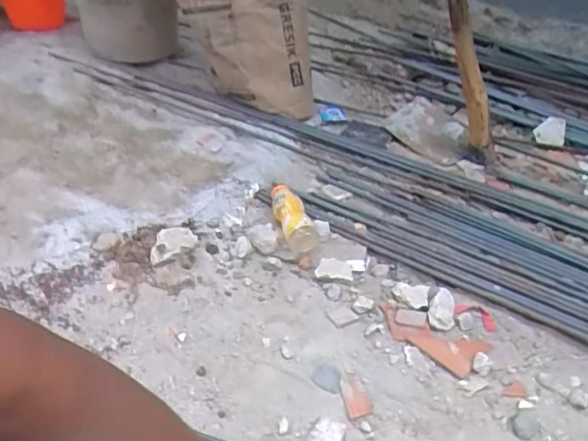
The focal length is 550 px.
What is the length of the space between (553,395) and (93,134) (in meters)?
1.09

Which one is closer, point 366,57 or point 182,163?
point 182,163

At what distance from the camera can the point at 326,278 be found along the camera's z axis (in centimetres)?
95.8

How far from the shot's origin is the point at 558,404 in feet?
2.64

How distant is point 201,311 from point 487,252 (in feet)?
1.75

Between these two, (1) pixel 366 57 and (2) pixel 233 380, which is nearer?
(2) pixel 233 380

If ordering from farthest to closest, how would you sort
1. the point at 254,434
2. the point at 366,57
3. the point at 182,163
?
the point at 366,57 → the point at 182,163 → the point at 254,434

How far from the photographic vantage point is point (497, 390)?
2.665ft

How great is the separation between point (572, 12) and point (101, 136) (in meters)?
1.21

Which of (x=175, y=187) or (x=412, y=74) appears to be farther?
(x=412, y=74)

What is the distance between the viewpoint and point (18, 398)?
0.30 m

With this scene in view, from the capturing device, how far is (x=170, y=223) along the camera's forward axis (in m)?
1.03

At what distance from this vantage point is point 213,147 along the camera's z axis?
125.5 cm

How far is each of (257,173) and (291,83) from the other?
0.779ft

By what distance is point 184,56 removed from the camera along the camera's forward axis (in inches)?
61.95

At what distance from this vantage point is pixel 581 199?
3.783 feet

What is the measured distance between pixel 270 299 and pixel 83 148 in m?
0.61

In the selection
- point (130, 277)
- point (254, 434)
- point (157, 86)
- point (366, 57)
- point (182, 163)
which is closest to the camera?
point (254, 434)

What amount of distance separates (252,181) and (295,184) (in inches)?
3.77

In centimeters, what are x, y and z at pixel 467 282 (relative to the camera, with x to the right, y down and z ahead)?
(30.7, 11.0, 97.4)

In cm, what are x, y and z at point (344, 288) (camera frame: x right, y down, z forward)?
(8.8, 11.7, 95.1)

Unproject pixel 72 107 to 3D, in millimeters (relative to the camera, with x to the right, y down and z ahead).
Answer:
(-557, -285, 1386)

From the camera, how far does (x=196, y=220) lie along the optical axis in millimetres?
1043
